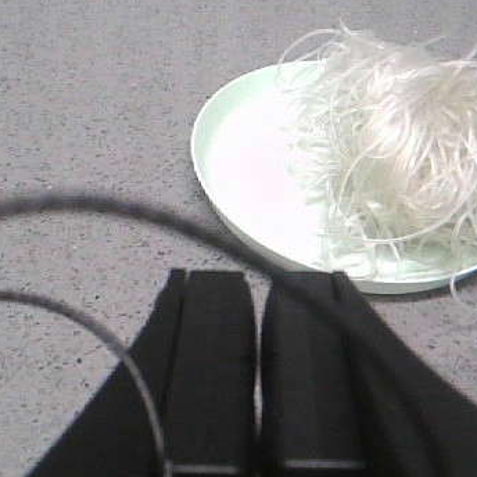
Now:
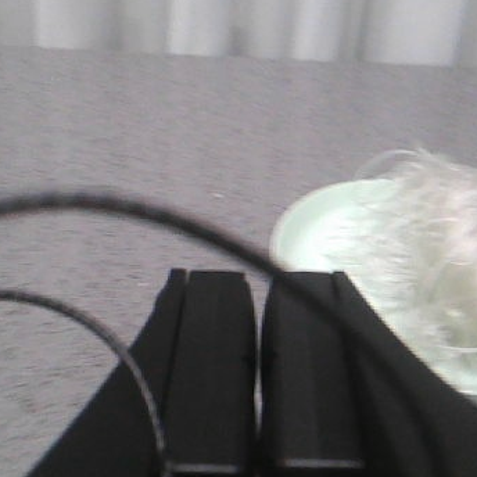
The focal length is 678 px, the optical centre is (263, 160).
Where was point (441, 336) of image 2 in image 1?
[361, 227]
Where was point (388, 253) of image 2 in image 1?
[310, 142]
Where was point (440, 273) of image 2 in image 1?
[361, 164]
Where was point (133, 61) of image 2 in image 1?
out of view
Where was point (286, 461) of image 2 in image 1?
on the gripper
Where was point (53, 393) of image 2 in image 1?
out of view
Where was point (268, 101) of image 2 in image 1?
out of view
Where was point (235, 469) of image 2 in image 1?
on the gripper
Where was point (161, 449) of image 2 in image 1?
on the gripper
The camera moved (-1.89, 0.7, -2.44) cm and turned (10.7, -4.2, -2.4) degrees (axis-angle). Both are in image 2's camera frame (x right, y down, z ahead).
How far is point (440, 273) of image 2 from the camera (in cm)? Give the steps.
Same point in image 1: (361, 164)
Lens distortion: small
Without the rotation = (361, 164) rotated by (-10.7, 4.2, 2.4) degrees = (412, 299)
Shift in x = 412 - 440 = -28 px
Pixels from centre = 412 - 263 = 149 px
Depth = (focal length * move right - pixels from centre * move ahead) / shift = (678 * (-1.89) - 149 * (-2.44)) / (-28) = (-1281.42 - (-363.56)) / (-28) = -917.86 / (-28) = 32.8 cm
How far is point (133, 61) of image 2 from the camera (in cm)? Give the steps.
Same point in image 1: out of view, so can't triangulate
Depth by eye ≈ 66.1 cm
